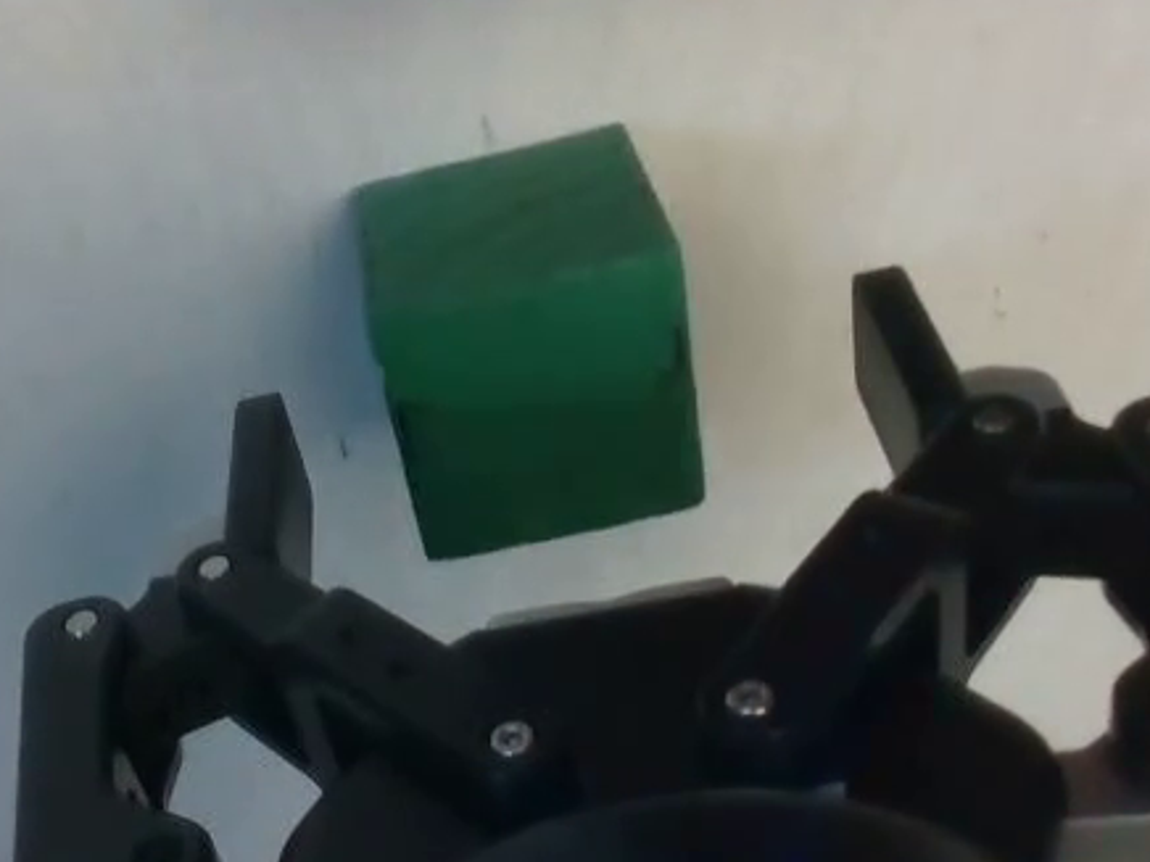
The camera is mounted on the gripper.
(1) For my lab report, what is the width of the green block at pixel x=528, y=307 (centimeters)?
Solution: 5 cm
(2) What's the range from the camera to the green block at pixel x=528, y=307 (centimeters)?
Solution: 24 cm
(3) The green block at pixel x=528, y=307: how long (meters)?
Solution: 0.07 m
